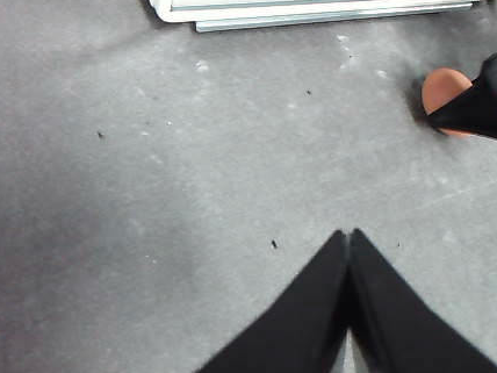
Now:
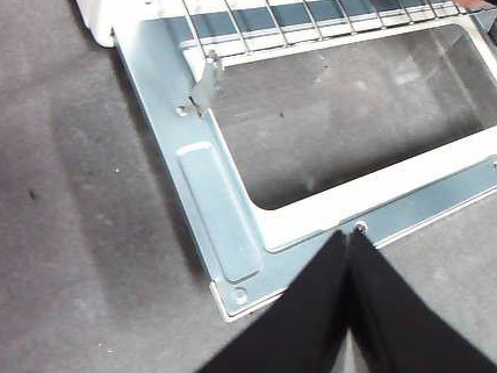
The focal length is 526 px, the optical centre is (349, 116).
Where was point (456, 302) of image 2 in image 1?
[464, 263]
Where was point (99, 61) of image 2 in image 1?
[159, 36]
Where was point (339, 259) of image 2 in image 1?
on the gripper
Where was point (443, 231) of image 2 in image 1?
[453, 201]
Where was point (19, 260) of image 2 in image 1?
[86, 183]
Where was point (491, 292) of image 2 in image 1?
out of view
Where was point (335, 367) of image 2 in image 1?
on the gripper
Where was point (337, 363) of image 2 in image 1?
on the gripper
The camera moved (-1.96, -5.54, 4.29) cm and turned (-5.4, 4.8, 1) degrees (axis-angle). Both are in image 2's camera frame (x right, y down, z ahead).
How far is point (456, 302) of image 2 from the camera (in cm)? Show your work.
In image 1: (464, 263)
Lens distortion: small
Without the rotation = (464, 263) rotated by (5.4, -4.8, -1) degrees = (419, 207)
Disparity in y = 207 - 302 = -95 px
Pixels from centre = 207 - 116 = 91 px
Depth = (focal length * move down - pixels from centre * move ahead) / disparity = (526 * (-5.54) - 91 * 4.29) / (-95) = (-2914.04 - 390.39) / (-95) = -3304.43 / (-95) = 34.8 cm
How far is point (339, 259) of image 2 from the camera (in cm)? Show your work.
In image 1: it moves with the camera, so can't triangulate
Depth: about 10.3 cm
